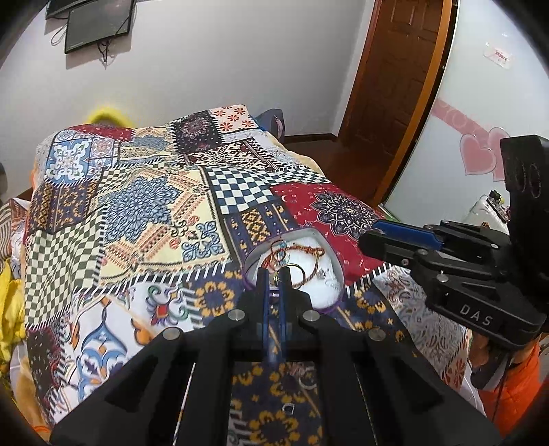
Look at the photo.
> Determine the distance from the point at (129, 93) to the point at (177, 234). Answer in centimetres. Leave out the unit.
119.3
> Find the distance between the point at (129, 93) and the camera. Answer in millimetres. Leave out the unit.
826
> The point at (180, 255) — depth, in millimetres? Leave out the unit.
226
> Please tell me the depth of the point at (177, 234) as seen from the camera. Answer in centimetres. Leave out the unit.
24.2
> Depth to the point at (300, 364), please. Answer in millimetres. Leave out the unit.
156
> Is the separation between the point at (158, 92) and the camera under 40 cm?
no
